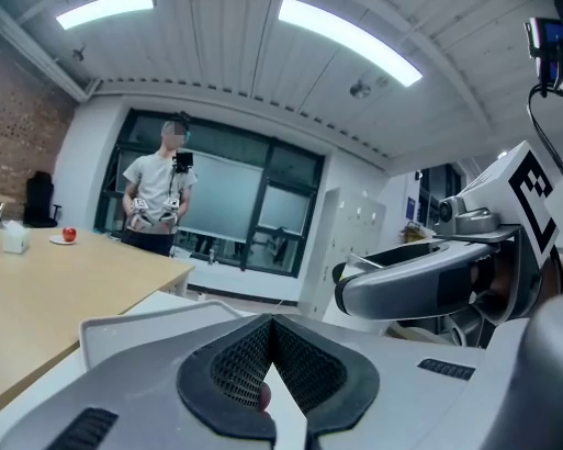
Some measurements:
measured depth of the point at (254, 107) - 2.09m.
Distance (the point at (304, 201), the point at (254, 107)) - 1.65m.
nearer to lens (the point at (292, 157) / the point at (331, 213)) - The point at (331, 213).
range to the point at (256, 78) - 1.68m.
the point at (304, 201) depth from viewpoint - 2.77m.
